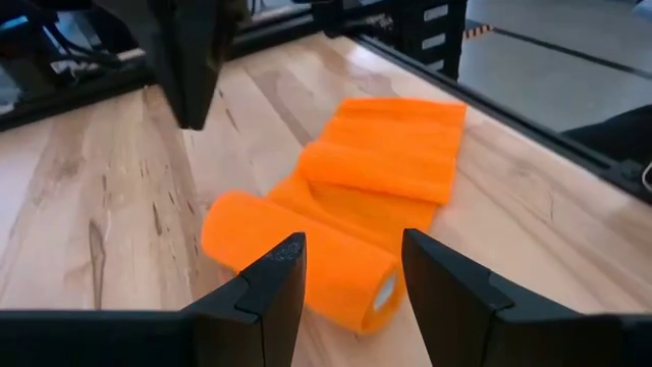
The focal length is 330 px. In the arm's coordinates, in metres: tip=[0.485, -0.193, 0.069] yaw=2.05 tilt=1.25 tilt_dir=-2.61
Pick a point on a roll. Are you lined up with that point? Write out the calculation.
Roll: at (341, 268)
Spot straight below the gripper: (369, 305)
Error right in the picture ~ -0.010 m
Error up in the picture ~ 0.015 m
Picture right, in the arm's axes = (cos(yaw), sin(yaw)) = (cos(2.05), sin(2.05)) = (-0.461, 0.887)
Picture up, in the arm's axes = (-sin(yaw), cos(yaw)) = (-0.887, -0.461)
Move = error right * picture right + error up * picture up = -0.010 * (-0.461, 0.887) + 0.015 * (-0.887, -0.461) = (-0.009, -0.016) m
New position = tip + move = (0.485, -0.193) + (-0.009, -0.016) = (0.476, -0.209) m
Length of the move = sqrt((-0.009)**2 + (-0.016)**2) = 0.018 m
Lined up (within 0.02 m)? 0.018 < 0.02, so yes
